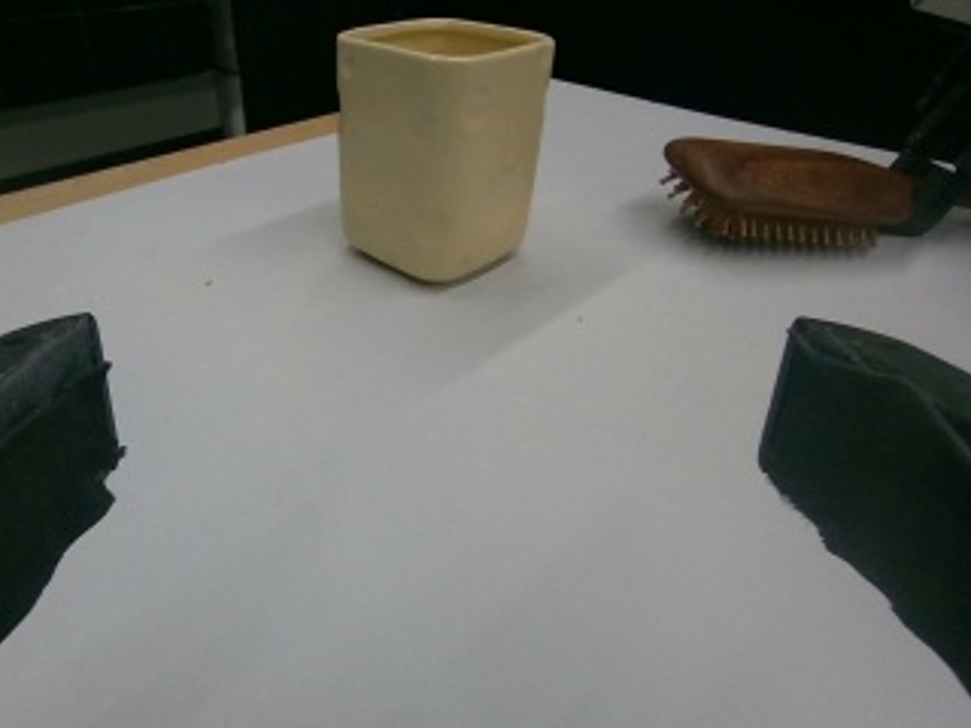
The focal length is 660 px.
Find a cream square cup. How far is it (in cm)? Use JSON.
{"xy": [441, 80], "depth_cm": 27.3}
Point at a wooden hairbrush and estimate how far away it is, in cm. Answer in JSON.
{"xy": [781, 195], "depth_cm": 36.2}
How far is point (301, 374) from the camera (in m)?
0.277
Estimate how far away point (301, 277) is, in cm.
34.5
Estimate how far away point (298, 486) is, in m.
0.226
